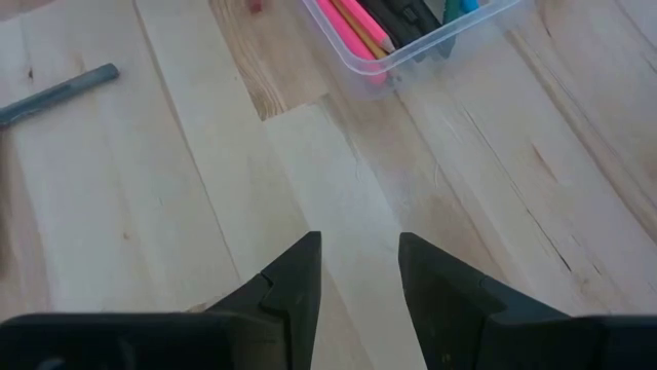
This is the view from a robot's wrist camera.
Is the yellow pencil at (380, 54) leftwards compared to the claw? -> no
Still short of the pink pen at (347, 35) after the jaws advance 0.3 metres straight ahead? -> no
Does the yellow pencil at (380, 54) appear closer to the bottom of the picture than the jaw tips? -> no
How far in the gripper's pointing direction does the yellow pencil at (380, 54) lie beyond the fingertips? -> 10.8 centimetres
